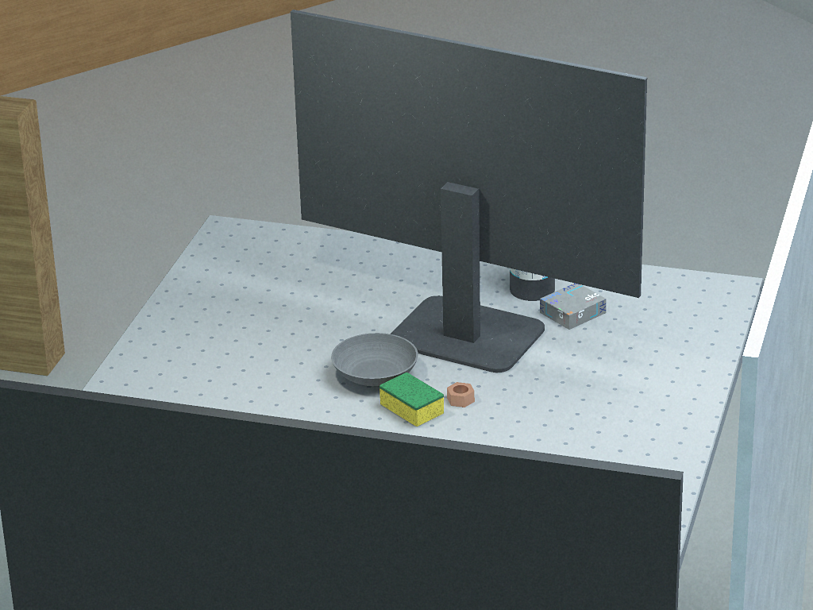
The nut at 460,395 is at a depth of 3.71 m.
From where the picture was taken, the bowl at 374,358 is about 3.84 m away.
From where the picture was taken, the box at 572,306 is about 3.92 m away.
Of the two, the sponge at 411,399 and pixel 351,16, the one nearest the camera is the sponge at 411,399.
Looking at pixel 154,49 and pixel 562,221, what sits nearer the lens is pixel 562,221.
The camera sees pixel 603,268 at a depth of 3.71 m.
